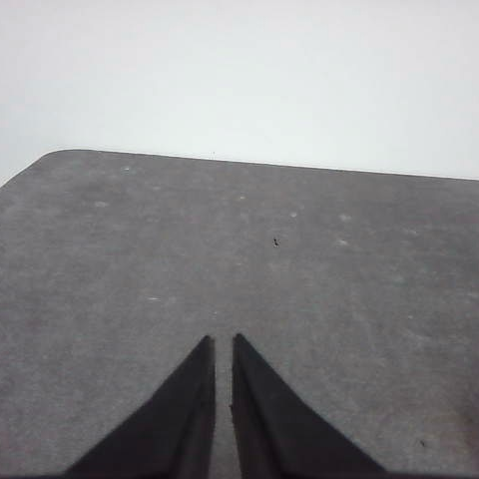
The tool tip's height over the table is 14.4 centimetres.
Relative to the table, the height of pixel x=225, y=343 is 0.0 centimetres.
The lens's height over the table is 22.7 centimetres.
